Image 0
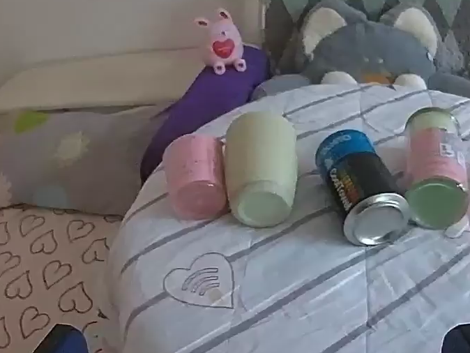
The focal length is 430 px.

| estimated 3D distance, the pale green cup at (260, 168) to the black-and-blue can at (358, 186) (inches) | 3.7 |
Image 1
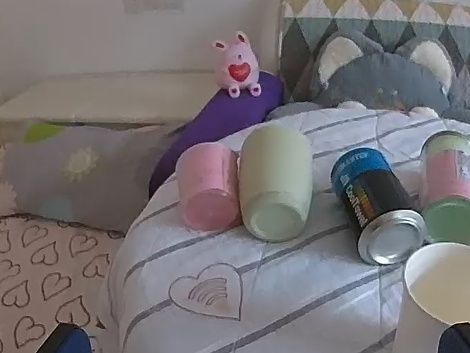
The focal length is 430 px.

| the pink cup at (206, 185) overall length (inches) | 3.5 |
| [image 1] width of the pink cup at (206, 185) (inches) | 2.3 |
